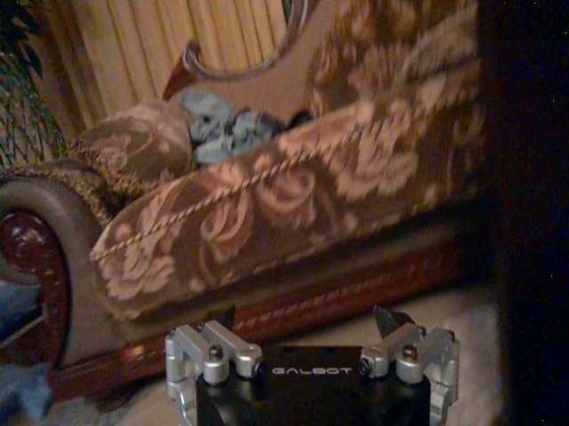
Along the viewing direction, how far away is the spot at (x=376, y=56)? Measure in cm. 119.1
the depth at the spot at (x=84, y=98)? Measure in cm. 227.1
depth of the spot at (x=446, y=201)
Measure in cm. 65.6
